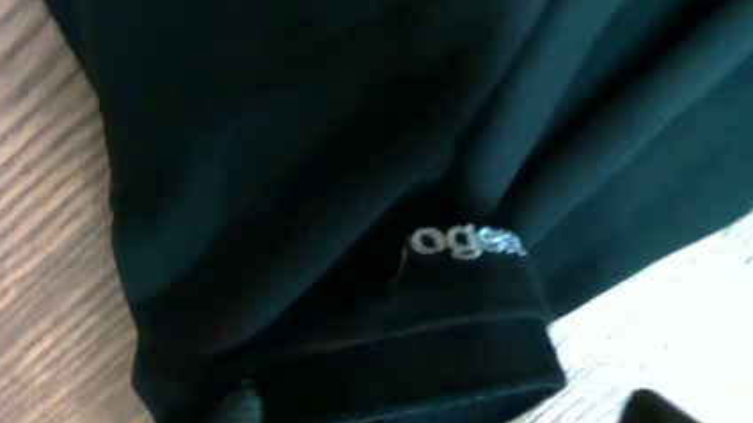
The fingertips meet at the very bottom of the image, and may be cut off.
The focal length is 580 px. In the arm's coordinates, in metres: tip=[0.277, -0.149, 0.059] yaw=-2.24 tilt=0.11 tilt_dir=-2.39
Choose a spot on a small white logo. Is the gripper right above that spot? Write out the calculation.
Small white logo: at (466, 240)
Spot straight below the gripper: (427, 337)
Offset right in the image ≈ 0.010 m
Offset up in the image ≈ 0.012 m
Image right, in the arm's axes = (cos(yaw), sin(yaw)) = (cos(-2.24), sin(-2.24)) = (-0.620, -0.784)
Image up, in the arm's axes = (-sin(yaw), cos(yaw)) = (0.784, -0.620)
Move = offset right · image right + offset up · image up = 0.010 · (-0.620, -0.784) + 0.012 · (0.784, -0.620) = (0.003, -0.015) m
New position = tip + move = (0.277, -0.149) + (0.003, -0.015) = (0.280, -0.164) m
Distance to move = √(0.003² + (-0.015)²) = 0.015 m
Lined up (within 0.02 m)? 0.015 < 0.02, so yes
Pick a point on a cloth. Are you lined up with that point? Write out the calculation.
Cloth: at (462, 61)
Spot straight below the gripper: (427, 337)
Offset right in the image ≈ 0.009 m
Offset up in the image ≈ 0.049 m
Image right, in the arm's axes = (cos(yaw), sin(yaw)) = (cos(-2.24), sin(-2.24)) = (-0.620, -0.784)
Image up, in the arm's axes = (-sin(yaw), cos(yaw)) = (0.784, -0.620)
Move = offset right · image right + offset up · image up = 0.009 · (-0.620, -0.784) + 0.049 · (0.784, -0.620) = (0.033, -0.037) m
New position = tip + move = (0.277, -0.149) + (0.033, -0.037) = (0.310, -0.186) m
Distance to move = √(0.033² + (-0.037)²) = 0.050 m
Lined up (within 0.02 m)? 0.050 ≥ 0.02, so no
